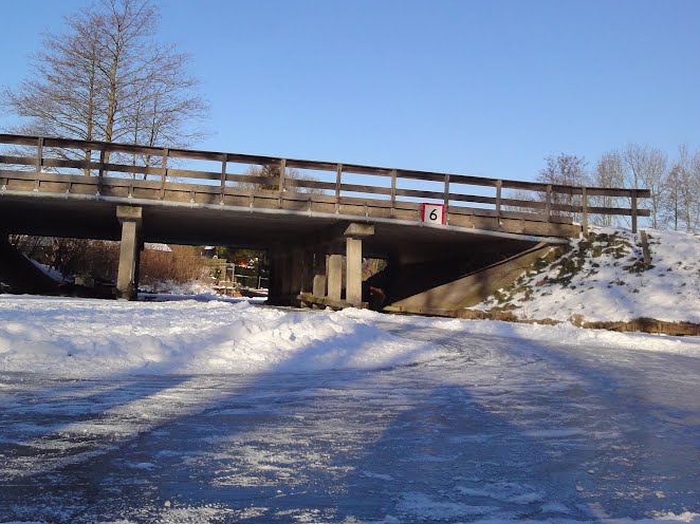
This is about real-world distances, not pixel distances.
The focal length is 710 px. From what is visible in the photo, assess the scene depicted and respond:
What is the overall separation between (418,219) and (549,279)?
4792 mm

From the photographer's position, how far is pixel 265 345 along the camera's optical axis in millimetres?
10369

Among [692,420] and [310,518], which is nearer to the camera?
[310,518]

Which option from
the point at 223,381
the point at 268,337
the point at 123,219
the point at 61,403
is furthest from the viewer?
the point at 123,219

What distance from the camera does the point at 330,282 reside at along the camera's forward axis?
84.1ft

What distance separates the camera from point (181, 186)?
2196cm

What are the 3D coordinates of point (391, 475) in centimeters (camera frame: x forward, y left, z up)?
(440, -24, -128)

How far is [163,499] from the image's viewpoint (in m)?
3.65

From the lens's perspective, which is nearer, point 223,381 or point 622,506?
point 622,506

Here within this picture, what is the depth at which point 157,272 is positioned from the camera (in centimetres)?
5285

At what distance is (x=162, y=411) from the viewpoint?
607 centimetres

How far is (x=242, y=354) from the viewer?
9871 millimetres

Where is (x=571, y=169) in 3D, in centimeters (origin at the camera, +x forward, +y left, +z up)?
(5523, -1674, 710)

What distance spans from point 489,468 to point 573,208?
23.1 m

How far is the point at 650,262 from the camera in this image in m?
24.0

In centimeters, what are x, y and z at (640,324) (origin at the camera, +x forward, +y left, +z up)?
(2052, -795, -169)

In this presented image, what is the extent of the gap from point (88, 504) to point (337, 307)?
20.0 meters

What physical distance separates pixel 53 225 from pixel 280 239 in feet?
31.4

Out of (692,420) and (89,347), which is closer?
(692,420)

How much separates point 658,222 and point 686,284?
1303 inches

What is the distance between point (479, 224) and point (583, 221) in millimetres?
4235

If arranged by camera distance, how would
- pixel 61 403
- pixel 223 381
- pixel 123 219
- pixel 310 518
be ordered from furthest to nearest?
pixel 123 219, pixel 223 381, pixel 61 403, pixel 310 518

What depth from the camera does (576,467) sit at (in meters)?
4.91
